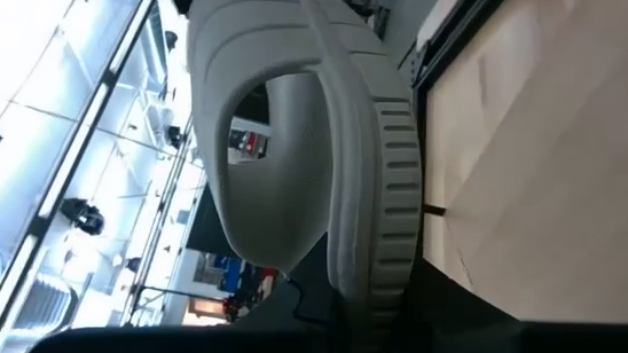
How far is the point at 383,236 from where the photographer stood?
74 millimetres

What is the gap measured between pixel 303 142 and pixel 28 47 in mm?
3821

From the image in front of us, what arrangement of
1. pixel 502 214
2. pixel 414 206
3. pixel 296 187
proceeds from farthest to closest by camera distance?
pixel 502 214 → pixel 296 187 → pixel 414 206

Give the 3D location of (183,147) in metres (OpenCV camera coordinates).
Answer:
(-1.565, -0.351, 4.505)

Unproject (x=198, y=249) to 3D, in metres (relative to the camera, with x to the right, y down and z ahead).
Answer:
(-0.919, 0.582, 2.970)

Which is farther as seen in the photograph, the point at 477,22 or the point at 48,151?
the point at 48,151

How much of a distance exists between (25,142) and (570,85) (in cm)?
382.2

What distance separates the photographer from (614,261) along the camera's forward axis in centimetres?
20.3

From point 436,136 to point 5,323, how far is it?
2820mm

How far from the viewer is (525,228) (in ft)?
0.918

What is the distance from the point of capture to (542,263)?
25.5 cm

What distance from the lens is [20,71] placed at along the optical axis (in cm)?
298.1

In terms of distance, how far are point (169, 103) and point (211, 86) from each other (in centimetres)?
481.6

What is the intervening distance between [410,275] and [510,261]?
0.256 meters

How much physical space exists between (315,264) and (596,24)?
11.71 inches

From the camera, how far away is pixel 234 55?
9.3 centimetres

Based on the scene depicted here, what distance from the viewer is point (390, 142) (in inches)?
3.01

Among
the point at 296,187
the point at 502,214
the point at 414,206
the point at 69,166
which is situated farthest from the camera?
the point at 69,166

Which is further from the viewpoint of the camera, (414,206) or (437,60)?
(437,60)

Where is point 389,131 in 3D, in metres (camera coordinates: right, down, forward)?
(0.016, -0.009, 0.077)

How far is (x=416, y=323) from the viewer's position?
66mm

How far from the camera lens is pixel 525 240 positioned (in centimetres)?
27.7

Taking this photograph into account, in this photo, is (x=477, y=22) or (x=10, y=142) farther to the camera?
(x=10, y=142)
